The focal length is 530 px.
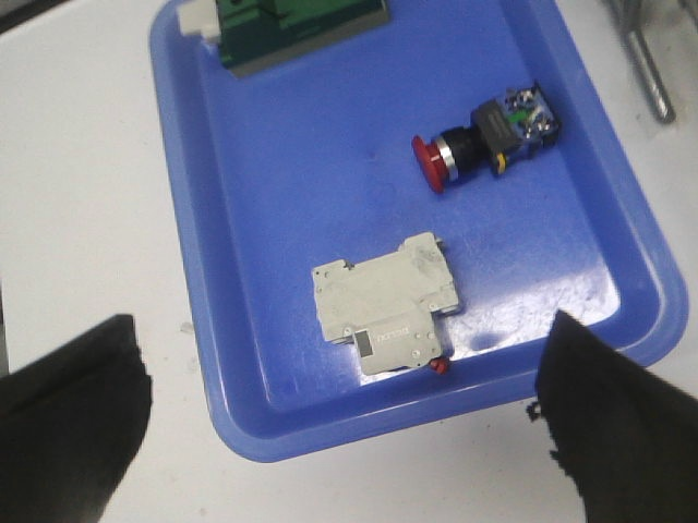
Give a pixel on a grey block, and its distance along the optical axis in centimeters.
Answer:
[387,306], 28.5 centimeters

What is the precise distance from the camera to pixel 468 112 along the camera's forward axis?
333 millimetres

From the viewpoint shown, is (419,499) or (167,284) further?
(167,284)

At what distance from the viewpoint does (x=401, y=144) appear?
1.120 ft

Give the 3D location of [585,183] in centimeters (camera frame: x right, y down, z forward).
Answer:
(12.9, -2.9, 29.5)

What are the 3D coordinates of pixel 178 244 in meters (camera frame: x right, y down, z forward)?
(-0.120, 0.005, 0.377)

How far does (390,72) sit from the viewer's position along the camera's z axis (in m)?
0.356

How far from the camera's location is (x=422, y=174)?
0.333 metres

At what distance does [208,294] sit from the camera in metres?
0.330

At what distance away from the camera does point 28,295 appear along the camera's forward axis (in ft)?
1.329

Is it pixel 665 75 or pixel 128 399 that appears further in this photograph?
pixel 665 75

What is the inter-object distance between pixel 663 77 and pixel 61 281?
0.423 meters

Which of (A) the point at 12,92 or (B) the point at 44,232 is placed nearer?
(B) the point at 44,232

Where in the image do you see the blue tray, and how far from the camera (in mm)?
[274, 196], 359 mm

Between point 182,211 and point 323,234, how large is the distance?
9.2cm

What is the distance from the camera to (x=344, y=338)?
290 millimetres

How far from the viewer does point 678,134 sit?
30.0 centimetres

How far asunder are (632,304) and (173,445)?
0.285 m

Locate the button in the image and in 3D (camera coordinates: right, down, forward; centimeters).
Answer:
(485, 141), at (7.5, -5.3, 29.7)

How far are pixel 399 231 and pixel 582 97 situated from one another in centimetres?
12.5
